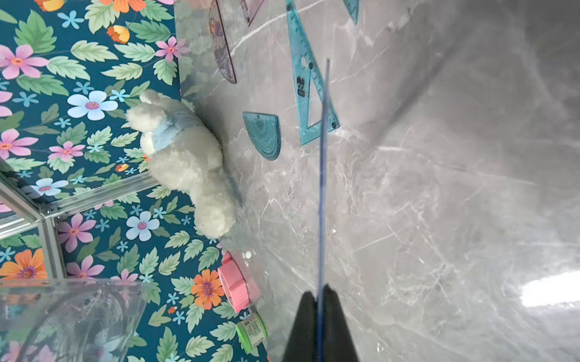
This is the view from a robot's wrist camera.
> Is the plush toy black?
No, it's mostly white.
> depth check: the worktop at column 503, row 100 vs the blue ruler at column 322, row 172, which is farther
Tell me briefly.
The blue ruler.
> Find the distance between the spot at column 220, row 202 and the camera. In cm, please. Tell me briefly.
Approximately 47.9 cm.
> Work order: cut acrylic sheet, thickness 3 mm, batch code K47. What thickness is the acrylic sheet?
3 mm
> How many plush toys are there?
One
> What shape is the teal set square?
Triangular
> how far is the worktop at column 503, row 100 from the spot at column 220, row 202 in real life
In cm, please. Tell me briefly.
~42.7 cm
